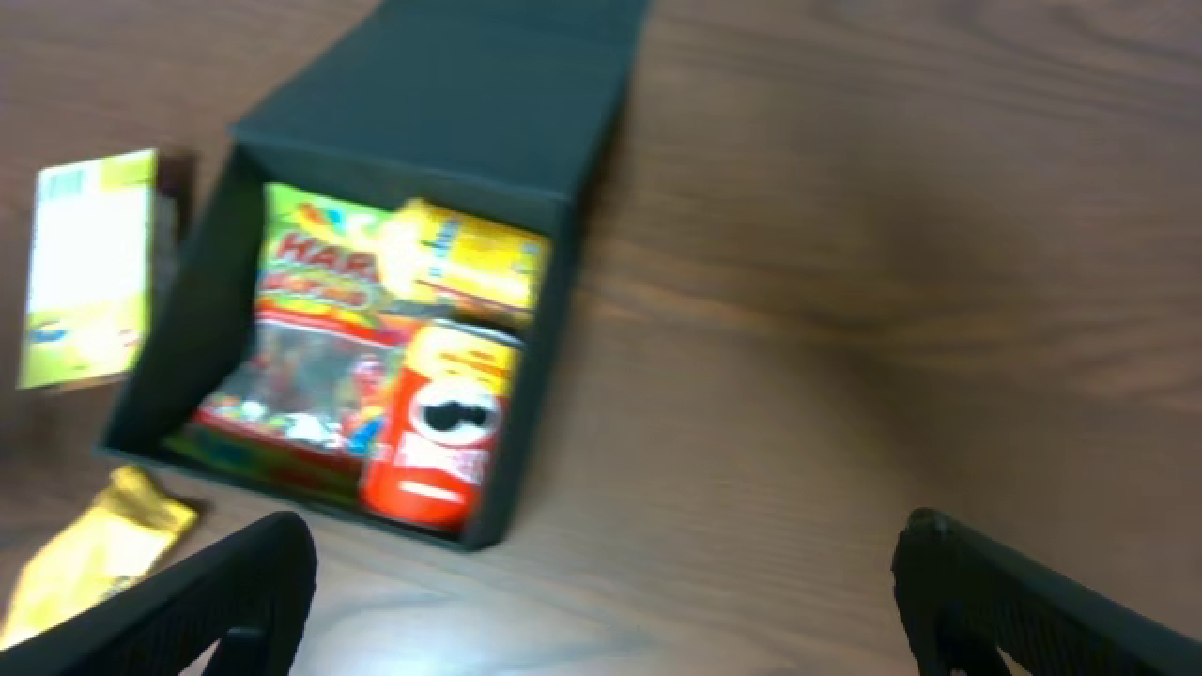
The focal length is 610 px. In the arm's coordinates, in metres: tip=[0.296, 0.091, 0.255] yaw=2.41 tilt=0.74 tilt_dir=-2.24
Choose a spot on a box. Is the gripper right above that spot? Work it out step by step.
Box: at (453, 109)
Spot straight below the gripper: (620, 541)
Offset right in the picture ≈ -0.104 m
Offset up in the picture ≈ 0.256 m
Picture right, in the arm's axes = (cos(yaw), sin(yaw)) = (cos(2.41), sin(2.41)) = (-0.744, 0.668)
Picture up, in the arm's axes = (-sin(yaw), cos(yaw)) = (-0.668, -0.744)
Move = offset right × picture right + offset up × picture up = -0.104 × (-0.744, 0.668) + 0.256 × (-0.668, -0.744) = (-0.094, -0.260) m
Target = tip + move = (0.296, 0.091) + (-0.094, -0.260) = (0.202, -0.169) m
Length of the move = √((-0.094)² + (-0.260)²) = 0.276 m
Lined up (within 0.02 m)? 0.276 ≥ 0.02, so no
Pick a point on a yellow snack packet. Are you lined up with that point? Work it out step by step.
Yellow snack packet: at (98, 556)
Spot straight below the gripper: (620, 541)
Offset right in the picture ≈ -0.289 m
Offset up in the picture ≈ -0.012 m
Picture right, in the arm's axes = (cos(yaw), sin(yaw)) = (cos(2.41), sin(2.41)) = (-0.744, 0.668)
Picture up, in the arm's axes = (-sin(yaw), cos(yaw)) = (-0.668, -0.744)
Move = offset right × picture right + offset up × picture up = -0.289 × (-0.744, 0.668) + (-0.012) × (-0.668, -0.744) = (0.223, -0.184) m
Target = tip + move = (0.296, 0.091) + (0.223, -0.184) = (0.519, -0.093) m
Length of the move = √(0.223² + (-0.184)²) = 0.289 m
Lined up (within 0.02 m)? 0.289 ≥ 0.02, so no
